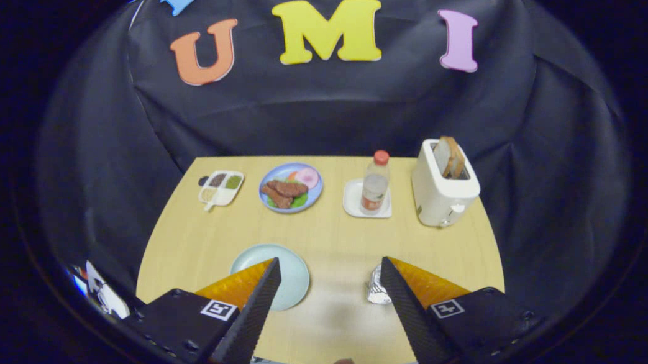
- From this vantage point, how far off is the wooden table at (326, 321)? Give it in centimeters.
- 33.7 cm or so.
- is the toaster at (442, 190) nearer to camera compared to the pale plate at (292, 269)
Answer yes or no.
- yes
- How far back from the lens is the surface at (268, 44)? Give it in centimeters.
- It's 50.5 cm away.
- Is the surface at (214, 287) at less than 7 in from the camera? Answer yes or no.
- yes
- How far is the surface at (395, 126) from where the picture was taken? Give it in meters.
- Looks like 0.724 m.
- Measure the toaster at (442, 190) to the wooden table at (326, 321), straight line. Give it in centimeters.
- Looks like 41.9 cm.
